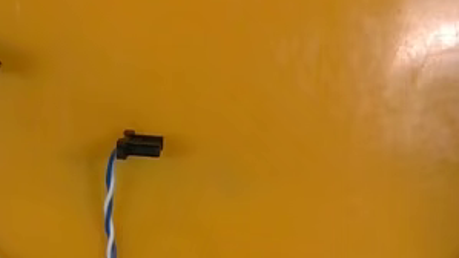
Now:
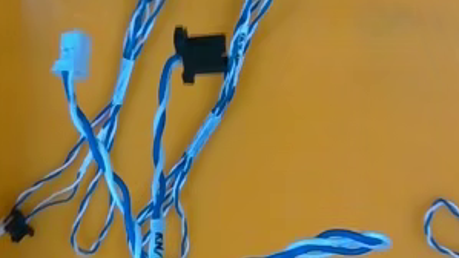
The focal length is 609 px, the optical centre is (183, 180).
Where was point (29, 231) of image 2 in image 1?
out of view
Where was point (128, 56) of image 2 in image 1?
out of view
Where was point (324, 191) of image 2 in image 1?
out of view
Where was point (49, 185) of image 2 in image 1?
out of view
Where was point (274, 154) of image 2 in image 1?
out of view
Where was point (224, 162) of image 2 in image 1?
out of view
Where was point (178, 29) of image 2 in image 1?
out of view
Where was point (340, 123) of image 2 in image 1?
out of view
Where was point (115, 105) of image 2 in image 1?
out of view
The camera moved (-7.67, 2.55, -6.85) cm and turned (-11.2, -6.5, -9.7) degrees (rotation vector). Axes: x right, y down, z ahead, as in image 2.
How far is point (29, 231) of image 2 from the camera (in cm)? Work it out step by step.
Match in image 1: out of view, so can't triangulate
Depth by eye ≈ 26.4 cm
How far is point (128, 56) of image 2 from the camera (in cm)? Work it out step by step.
Match in image 1: out of view, so can't triangulate
Depth by eye ≈ 23.5 cm
